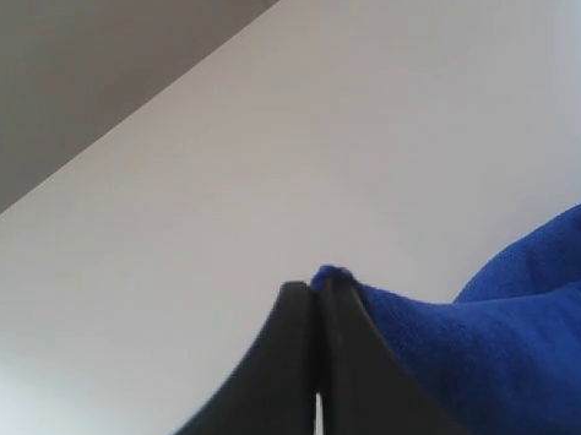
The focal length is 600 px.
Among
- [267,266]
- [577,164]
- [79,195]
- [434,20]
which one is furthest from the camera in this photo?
[79,195]

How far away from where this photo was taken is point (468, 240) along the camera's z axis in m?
0.370

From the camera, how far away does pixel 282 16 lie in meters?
0.617

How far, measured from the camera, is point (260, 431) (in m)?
0.072

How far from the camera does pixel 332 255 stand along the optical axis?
411mm

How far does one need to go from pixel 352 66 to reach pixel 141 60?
323 mm

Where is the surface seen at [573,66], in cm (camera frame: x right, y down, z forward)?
(19.6, -10.4, 40.8)

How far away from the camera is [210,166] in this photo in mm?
526

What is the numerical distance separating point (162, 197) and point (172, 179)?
0.065ft

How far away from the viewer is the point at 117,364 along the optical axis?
1.457ft

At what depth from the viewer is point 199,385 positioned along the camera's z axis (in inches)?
15.85

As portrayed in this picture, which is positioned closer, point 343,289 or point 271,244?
point 343,289

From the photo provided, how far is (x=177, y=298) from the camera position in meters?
0.454

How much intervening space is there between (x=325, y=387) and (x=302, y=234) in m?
0.337

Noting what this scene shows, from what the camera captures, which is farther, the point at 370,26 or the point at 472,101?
the point at 370,26

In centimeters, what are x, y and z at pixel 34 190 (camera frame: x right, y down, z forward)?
(-26.2, -2.9, 63.1)

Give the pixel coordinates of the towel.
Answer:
[580,316]

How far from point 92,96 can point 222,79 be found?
0.681 ft
